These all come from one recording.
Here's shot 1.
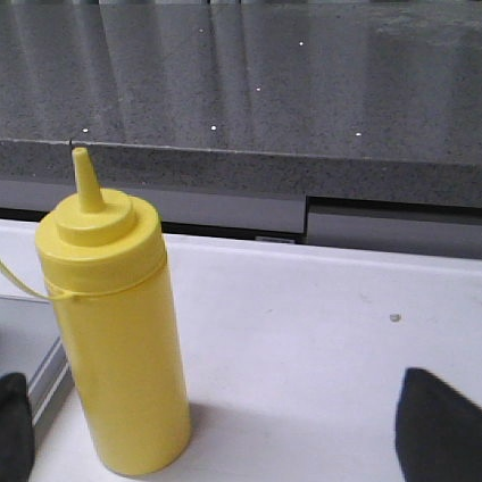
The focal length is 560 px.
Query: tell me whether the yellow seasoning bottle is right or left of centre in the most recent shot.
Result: left
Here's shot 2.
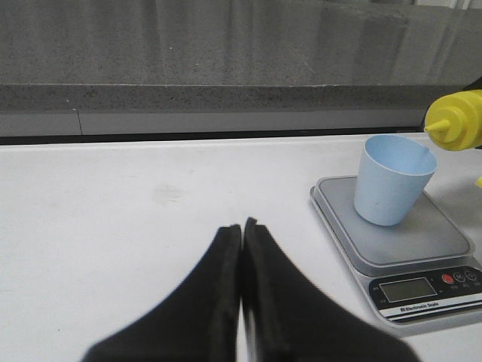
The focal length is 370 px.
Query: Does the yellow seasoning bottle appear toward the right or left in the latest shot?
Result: right
